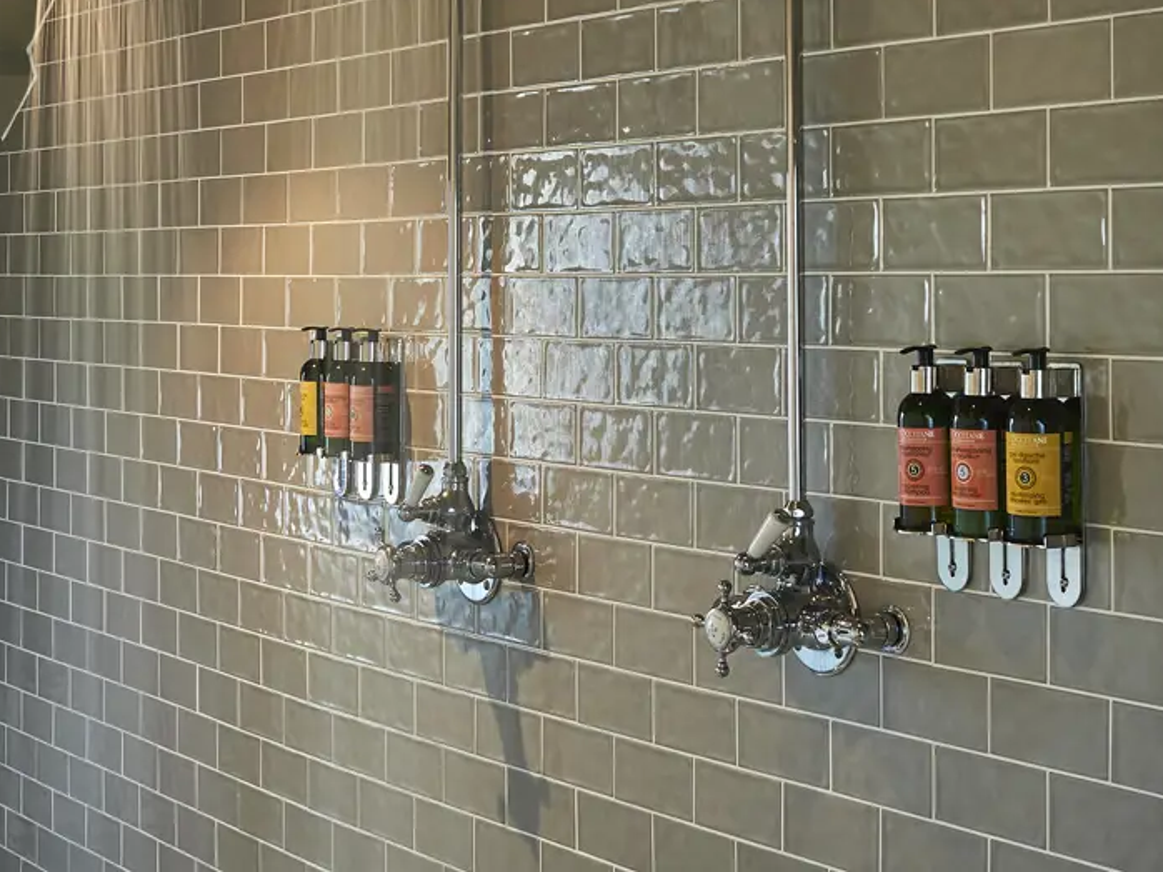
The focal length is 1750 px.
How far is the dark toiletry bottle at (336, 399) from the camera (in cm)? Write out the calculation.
Opposite edges: (338, 328), (336, 456)
Real span ~ 20.2 cm
Span in pixels = sqrt((338 - 336)**2 + (456 - 328)**2) = 128 px
Distance from the camera = focal length * real span / span in pixels = 1750 * 20.2 / 128 = 276.2 cm
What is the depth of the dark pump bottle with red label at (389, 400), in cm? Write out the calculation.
Opposite edges: (386, 353), (389, 461)
Real span ~ 16.9 cm
Span in pixels = sqrt((389 - 386)**2 + (461 - 353)**2) = 108 px
Distance from the camera = focal length * real span / span in pixels = 1750 * 16.9 / 108 = 273.8 cm
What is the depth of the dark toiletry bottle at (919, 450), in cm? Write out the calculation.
Opposite edges: (926, 344), (923, 533)
Real span ~ 20.3 cm
Span in pixels = sqrt((926 - 923)**2 + (533 - 344)**2) = 189 px
Distance from the camera = focal length * real span / span in pixels = 1750 * 20.3 / 189 = 188.0 cm
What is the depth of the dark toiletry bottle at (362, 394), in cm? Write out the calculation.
Opposite edges: (365, 329), (361, 458)
Real span ~ 20.1 cm
Span in pixels = sqrt((365 - 361)**2 + (458 - 329)**2) = 129 px
Distance from the camera = focal length * real span / span in pixels = 1750 * 20.1 / 129 = 272.7 cm
